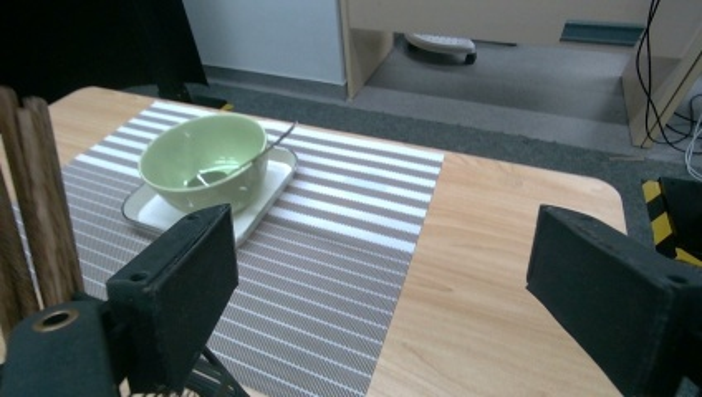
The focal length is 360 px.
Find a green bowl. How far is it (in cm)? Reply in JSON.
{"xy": [191, 161], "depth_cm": 39.3}
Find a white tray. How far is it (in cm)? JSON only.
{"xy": [149, 212], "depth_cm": 38.2}
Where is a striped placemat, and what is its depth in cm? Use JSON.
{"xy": [325, 253], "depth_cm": 33.1}
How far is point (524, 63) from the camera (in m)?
1.785
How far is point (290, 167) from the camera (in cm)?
41.3
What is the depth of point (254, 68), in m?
1.797
